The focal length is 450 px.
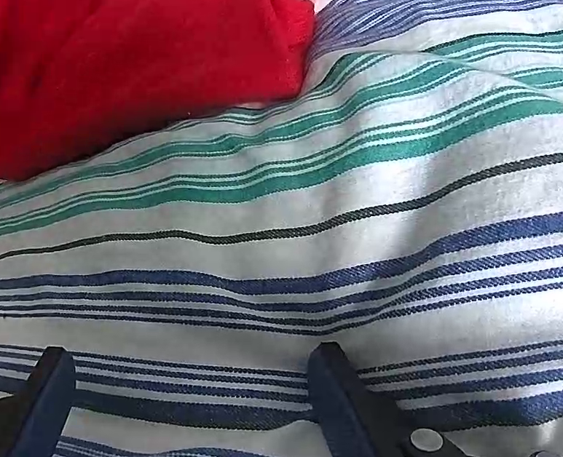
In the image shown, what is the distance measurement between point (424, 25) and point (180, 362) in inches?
5.72

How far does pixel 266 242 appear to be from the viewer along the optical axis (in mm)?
126

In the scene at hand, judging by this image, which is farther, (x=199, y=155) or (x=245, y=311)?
(x=199, y=155)

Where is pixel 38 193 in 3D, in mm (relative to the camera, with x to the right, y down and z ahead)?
(-114, -18, 191)

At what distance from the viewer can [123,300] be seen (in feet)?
0.445

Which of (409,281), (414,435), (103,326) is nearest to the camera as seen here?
(414,435)

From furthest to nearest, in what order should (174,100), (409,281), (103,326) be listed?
(174,100) → (103,326) → (409,281)

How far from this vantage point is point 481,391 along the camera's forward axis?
0.288 ft

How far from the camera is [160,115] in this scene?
180 millimetres

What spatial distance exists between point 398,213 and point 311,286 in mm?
30

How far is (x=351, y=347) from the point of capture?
0.351ft

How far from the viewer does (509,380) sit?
0.279 ft

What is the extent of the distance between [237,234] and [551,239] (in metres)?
0.087

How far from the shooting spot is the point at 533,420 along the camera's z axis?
0.260ft

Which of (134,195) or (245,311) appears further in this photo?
(134,195)

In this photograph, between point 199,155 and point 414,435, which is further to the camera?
point 199,155

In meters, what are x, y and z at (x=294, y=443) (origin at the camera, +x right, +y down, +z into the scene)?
(0.005, 0.052, 0.100)

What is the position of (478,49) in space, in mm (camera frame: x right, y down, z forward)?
(71, -61, 136)

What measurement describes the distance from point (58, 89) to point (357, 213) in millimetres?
146

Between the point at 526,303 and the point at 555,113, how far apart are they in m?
0.059

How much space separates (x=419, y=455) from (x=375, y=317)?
0.039 meters

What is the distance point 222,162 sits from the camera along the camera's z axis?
15.0 centimetres

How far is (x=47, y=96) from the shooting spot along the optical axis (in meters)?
0.179
